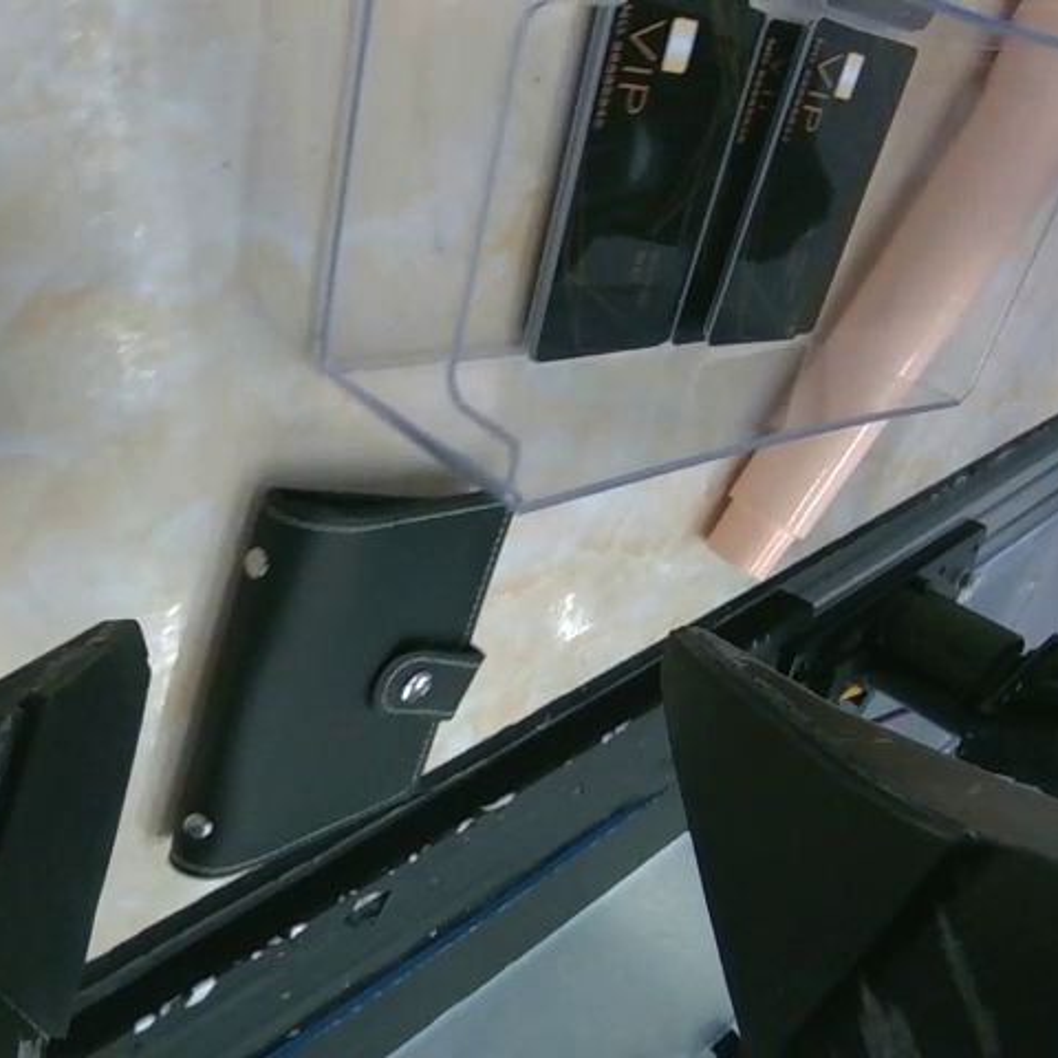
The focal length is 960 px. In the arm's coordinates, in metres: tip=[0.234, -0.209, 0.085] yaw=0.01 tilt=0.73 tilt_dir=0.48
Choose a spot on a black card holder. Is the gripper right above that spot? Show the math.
Black card holder: pixel (344, 662)
Going straight down, the gripper lands at: (178, 473)
Error right in the image ≈ 0.030 m
Error up in the image ≈ -0.057 m
Image right, in the arm's axes = (cos(yaw), sin(yaw)) = (cos(0.01), sin(0.01)) = (1.000, 0.010)
Image up, in the arm's axes = (-sin(yaw), cos(yaw)) = (-0.010, 1.000)
Move = error right × image right + error up × image up = 0.030 × (1.000, 0.010) + (-0.057) × (-0.010, 1.000) = (0.031, -0.057) m
Goal = tip + move = (0.234, -0.209) + (0.031, -0.057) = (0.265, -0.266) m
Distance to move = √(0.031² + (-0.057)²) = 0.065 m
Lined up (within 0.02 m)? 0.065 ≥ 0.02, so no
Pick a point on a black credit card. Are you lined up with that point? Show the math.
Black credit card: pixel (675, 45)
Going straight down, the gripper lands at: (178, 473)
Error right in the image ≈ 0.127 m
Error up in the image ≈ 0.075 m
Image right, in the arm's axes = (cos(yaw), sin(yaw)) = (cos(0.01), sin(0.01)) = (1.000, 0.010)
Image up, in the arm's axes = (-sin(yaw), cos(yaw)) = (-0.010, 1.000)
Move = error right × image right + error up × image up = 0.127 × (1.000, 0.010) + 0.075 × (-0.010, 1.000) = (0.126, 0.076) m
Goal = tip + move = (0.234, -0.209) + (0.126, 0.076) = (0.360, -0.133) m
Distance to move = √(0.126² + 0.076²) = 0.147 m
Lined up (within 0.02 m)? 0.147 ≥ 0.02, so no
